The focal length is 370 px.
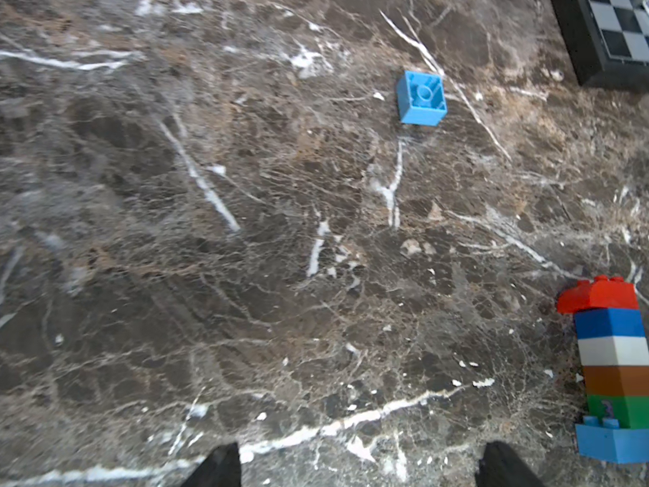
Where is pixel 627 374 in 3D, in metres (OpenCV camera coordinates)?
(0.216, 0.087, 0.247)

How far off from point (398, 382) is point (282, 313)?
0.087 m

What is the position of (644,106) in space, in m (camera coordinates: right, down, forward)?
(0.357, -0.142, 0.388)

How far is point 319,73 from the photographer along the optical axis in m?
0.299

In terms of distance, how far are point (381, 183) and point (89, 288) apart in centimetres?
19.7

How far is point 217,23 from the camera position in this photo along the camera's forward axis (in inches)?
11.47

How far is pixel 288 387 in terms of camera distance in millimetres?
227

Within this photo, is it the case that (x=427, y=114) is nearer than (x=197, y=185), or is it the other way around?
(x=197, y=185)

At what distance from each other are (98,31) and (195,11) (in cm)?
6.7

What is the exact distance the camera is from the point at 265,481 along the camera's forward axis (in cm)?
21.1

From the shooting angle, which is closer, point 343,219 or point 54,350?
point 54,350

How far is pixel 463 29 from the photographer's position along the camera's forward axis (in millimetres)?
354

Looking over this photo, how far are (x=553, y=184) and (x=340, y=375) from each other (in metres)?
0.252

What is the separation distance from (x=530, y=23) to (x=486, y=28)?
6.2cm

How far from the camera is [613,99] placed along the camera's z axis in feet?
1.242

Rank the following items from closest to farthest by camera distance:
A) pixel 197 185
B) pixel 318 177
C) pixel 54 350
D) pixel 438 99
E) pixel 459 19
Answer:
pixel 54 350, pixel 197 185, pixel 318 177, pixel 438 99, pixel 459 19

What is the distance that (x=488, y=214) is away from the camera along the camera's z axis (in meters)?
0.298

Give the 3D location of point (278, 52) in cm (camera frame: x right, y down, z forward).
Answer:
(-3.5, -13.9, 29.6)

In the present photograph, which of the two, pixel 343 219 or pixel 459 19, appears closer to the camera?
pixel 343 219

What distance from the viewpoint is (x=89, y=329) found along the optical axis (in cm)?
21.5

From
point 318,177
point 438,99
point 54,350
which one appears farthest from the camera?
point 438,99

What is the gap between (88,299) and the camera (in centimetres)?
21.9

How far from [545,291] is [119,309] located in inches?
11.94
